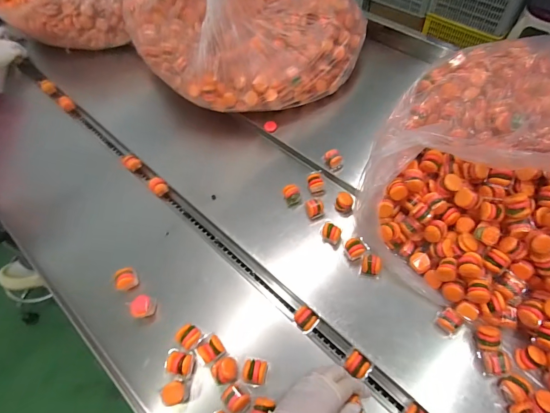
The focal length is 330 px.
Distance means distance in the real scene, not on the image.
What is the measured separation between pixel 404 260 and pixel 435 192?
12.5 centimetres

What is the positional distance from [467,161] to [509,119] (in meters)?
0.087

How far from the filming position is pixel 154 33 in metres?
0.731

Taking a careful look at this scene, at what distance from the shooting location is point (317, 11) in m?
0.719

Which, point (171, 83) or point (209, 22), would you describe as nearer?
point (209, 22)

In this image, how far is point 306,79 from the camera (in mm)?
717

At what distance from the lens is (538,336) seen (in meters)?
0.428

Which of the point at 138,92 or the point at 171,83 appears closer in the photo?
the point at 171,83

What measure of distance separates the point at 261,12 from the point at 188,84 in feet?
0.727

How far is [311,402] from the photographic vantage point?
15.99 inches

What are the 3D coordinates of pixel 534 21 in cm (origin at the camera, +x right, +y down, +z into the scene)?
(145.0, -103.3, 173.7)

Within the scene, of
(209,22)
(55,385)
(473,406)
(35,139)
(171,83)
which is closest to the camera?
(473,406)

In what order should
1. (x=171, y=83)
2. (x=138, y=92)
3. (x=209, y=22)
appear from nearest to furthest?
(x=209, y=22) → (x=171, y=83) → (x=138, y=92)

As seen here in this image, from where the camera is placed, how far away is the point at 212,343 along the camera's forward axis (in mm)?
496

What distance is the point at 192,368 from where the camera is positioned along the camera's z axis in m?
0.498

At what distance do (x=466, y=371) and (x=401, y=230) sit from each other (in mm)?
224

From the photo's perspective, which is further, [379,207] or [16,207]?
[16,207]

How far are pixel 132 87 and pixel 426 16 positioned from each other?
1895 mm

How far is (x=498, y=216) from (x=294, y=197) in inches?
13.34

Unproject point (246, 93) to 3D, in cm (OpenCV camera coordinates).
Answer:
(-5.7, -23.5, 70.1)

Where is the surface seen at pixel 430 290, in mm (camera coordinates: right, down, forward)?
(248, 134, 509)

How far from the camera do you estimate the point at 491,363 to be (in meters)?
0.443

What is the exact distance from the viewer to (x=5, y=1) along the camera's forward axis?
2.992 feet
